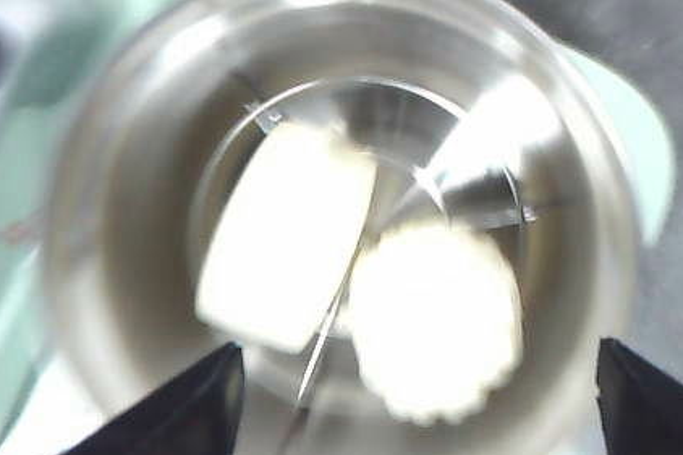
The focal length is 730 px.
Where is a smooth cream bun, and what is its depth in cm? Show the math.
Pixel: (287, 232)
Edge pixels: (222, 209), (348, 260)
Apparent span = √((348 − 222)² + (260 − 209)²) = 136 px
Physical span ≈ 3.8 cm
Depth = focal length × physical span ÷ apparent span = 730 × 3.8 ÷ 136 = 20.4 cm
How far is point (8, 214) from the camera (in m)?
0.234
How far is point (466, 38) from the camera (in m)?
0.186
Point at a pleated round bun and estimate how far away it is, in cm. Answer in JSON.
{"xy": [437, 319], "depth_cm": 20.4}
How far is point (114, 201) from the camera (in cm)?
18.9
